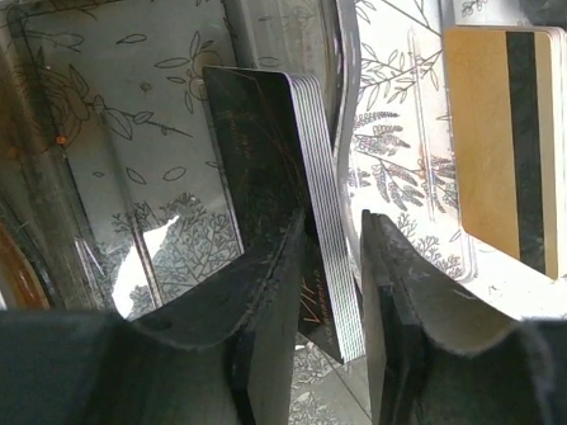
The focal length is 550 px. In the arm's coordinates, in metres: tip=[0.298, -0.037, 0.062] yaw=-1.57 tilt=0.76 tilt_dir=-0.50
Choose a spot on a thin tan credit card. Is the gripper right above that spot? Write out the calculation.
Thin tan credit card: at (506, 99)
Going straight down, the gripper lands at: (276, 180)
Offset right in the image ≈ 0.065 m
Offset up in the image ≈ 0.030 m
Image right, in the arm's axes = (cos(yaw), sin(yaw)) = (cos(-1.57), sin(-1.57)) = (0.001, -1.000)
Image up, in the arm's axes = (-sin(yaw), cos(yaw)) = (1.000, 0.001)
Move = offset right × image right + offset up × image up = 0.065 × (0.001, -1.000) + 0.030 × (1.000, 0.001) = (0.030, -0.065) m
New position = tip + move = (0.298, -0.037) + (0.030, -0.065) = (0.328, -0.102) m
Distance to move = √(0.030² + (-0.065)²) = 0.072 m
Lined up (within 0.02 m)? 0.072 ≥ 0.02, so no
